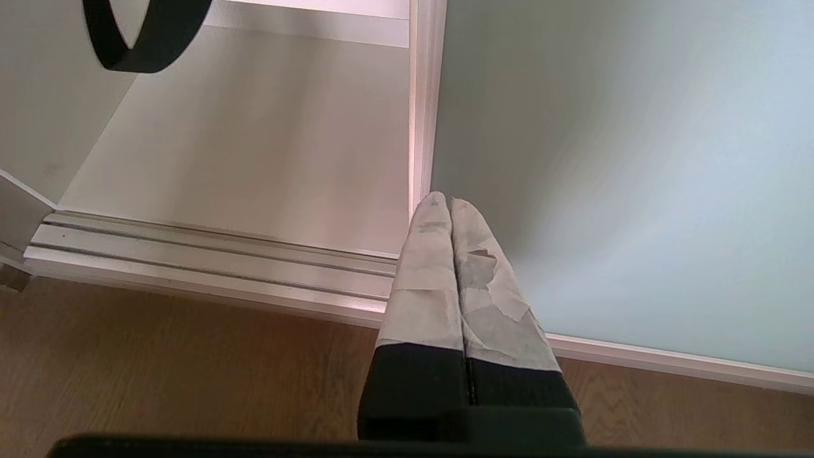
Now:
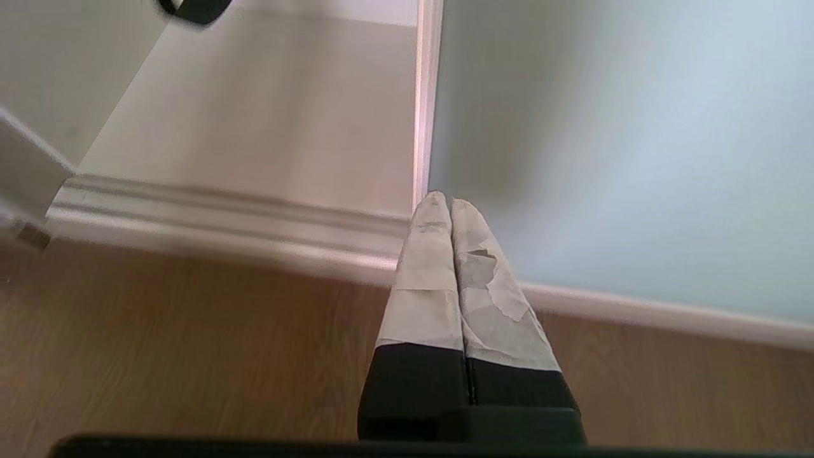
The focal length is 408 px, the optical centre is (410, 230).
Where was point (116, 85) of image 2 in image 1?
[99, 114]
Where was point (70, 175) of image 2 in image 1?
[50, 212]
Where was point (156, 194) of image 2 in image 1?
[141, 233]
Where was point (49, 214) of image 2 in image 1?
[28, 253]
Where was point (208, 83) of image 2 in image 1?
[197, 110]
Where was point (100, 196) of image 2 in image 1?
[81, 235]
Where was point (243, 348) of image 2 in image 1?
[231, 398]
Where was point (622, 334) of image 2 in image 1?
[631, 379]
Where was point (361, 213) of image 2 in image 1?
[356, 253]
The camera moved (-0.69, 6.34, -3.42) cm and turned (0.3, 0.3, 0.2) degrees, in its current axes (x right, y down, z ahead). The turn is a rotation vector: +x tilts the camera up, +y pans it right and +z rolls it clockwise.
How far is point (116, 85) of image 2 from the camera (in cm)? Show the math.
In image 1: (99, 114)
Lens distortion: small
With the camera's turn undone = (99, 114) rotated by (-0.3, -0.3, -0.2) degrees = (96, 117)
Shift in y = 117 - 85 = 32 px
Pixels from centre = 117 - 230 = -113 px
Depth = (focal length * move down - pixels from centre * move ahead) / shift = (408 * 6.34 - (-113) * (-3.42)) / 32 = (2586.72 - 386.46) / 32 = 2200.26 / 32 = 68.8 cm
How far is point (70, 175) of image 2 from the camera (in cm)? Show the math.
In image 1: (50, 212)
Lens distortion: small
With the camera's turn undone = (50, 212) rotated by (-0.3, -0.3, -0.2) degrees = (46, 215)
Shift in y = 215 - 175 = 40 px
Pixels from centre = 215 - 230 = -15 px
Depth = (focal length * move down - pixels from centre * move ahead) / shift = (408 * 6.34 - (-15) * (-3.42)) / 40 = (2586.72 - 51.3) / 40 = 2535.42 / 40 = 63.4 cm
